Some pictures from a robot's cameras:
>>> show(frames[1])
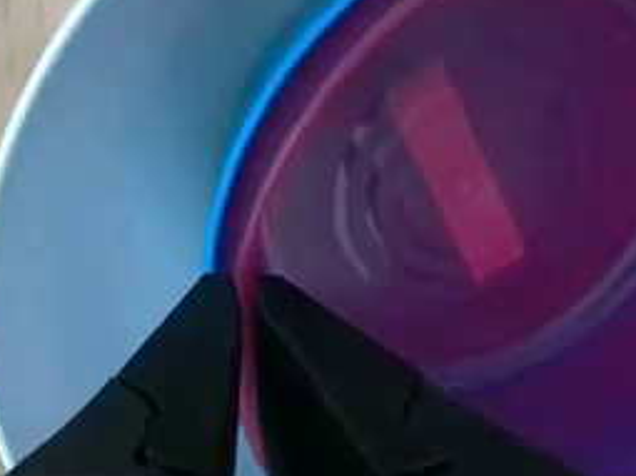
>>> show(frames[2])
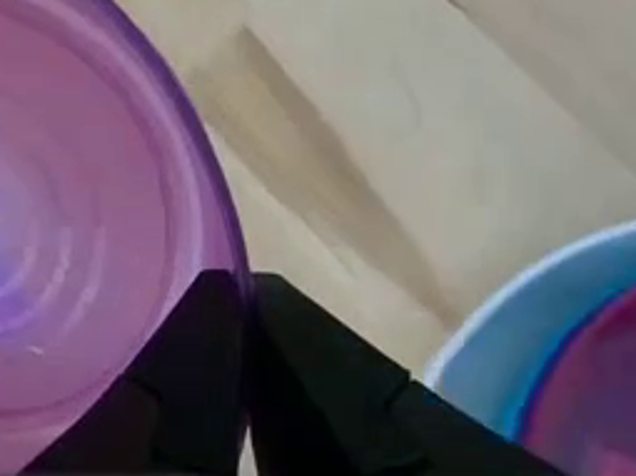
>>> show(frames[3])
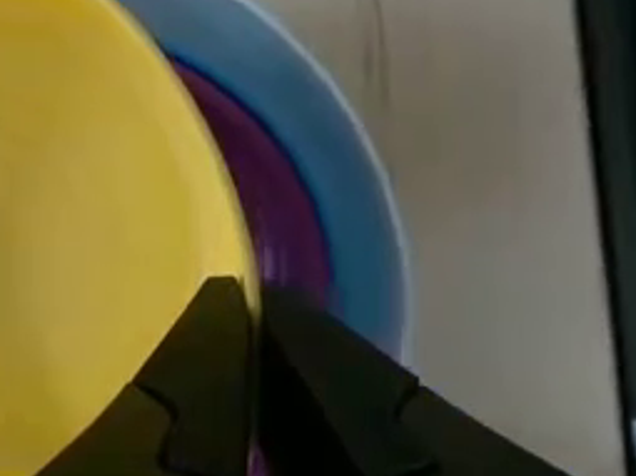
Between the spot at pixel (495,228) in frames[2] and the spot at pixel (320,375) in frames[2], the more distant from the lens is the spot at pixel (495,228) in frames[2].
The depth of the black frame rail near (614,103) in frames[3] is 226 mm.
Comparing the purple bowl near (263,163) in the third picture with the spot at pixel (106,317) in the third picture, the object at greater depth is the purple bowl near (263,163) in the third picture.
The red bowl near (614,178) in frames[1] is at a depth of 165 mm.
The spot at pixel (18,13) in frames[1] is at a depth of 152 mm.
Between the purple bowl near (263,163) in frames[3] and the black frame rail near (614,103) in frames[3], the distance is 109 mm.
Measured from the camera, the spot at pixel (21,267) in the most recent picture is 140 mm away.
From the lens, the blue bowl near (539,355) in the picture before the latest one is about 202 mm away.
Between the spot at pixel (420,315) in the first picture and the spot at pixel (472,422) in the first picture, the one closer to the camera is the spot at pixel (472,422) in the first picture.
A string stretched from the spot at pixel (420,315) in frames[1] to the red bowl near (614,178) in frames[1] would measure 45 mm.
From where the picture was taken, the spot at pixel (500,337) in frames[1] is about 171 mm away.
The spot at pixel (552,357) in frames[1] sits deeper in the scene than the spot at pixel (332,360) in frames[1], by 93 mm.
